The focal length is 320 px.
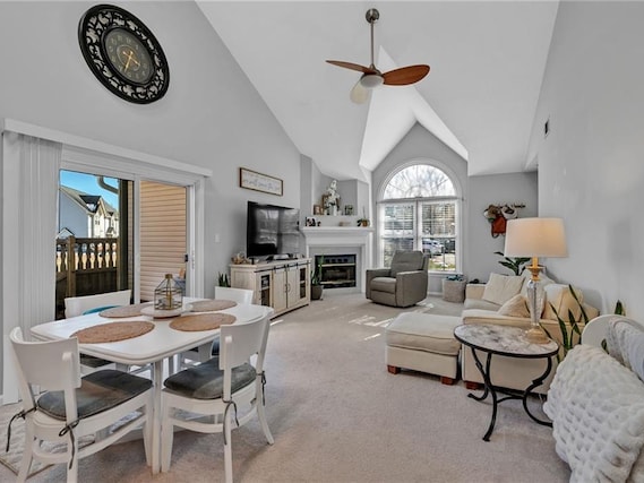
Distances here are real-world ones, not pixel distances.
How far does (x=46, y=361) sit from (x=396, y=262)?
5.38m

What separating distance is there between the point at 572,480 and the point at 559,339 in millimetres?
1169

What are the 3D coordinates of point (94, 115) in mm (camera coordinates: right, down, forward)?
(-2048, -1131, 2887)

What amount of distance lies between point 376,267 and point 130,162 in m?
5.32

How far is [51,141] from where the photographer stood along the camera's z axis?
2.53m

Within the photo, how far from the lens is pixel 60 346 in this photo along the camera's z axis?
128 cm

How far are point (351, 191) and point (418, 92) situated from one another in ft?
8.89

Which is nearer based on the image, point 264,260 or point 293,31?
point 293,31

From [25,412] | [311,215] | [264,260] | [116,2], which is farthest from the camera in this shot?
[311,215]

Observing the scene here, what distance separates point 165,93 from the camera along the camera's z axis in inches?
140

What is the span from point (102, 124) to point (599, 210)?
13.4ft

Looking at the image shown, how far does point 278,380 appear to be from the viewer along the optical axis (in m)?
2.69

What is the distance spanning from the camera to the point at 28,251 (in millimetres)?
2410

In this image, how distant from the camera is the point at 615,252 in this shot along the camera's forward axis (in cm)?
196

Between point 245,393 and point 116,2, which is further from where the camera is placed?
point 116,2

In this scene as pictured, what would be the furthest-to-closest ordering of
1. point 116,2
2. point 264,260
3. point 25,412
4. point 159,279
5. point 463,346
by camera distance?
1. point 264,260
2. point 159,279
3. point 116,2
4. point 463,346
5. point 25,412

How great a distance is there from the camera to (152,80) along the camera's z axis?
339 centimetres

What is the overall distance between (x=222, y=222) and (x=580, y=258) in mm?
3932

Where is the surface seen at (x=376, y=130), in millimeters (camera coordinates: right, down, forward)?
(981, -2002, 5799)

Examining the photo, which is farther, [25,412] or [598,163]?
[598,163]

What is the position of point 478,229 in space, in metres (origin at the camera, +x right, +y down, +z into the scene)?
(2.98, -0.24, 6.13)

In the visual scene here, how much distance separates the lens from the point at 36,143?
2442mm

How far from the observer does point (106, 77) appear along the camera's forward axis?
297 centimetres
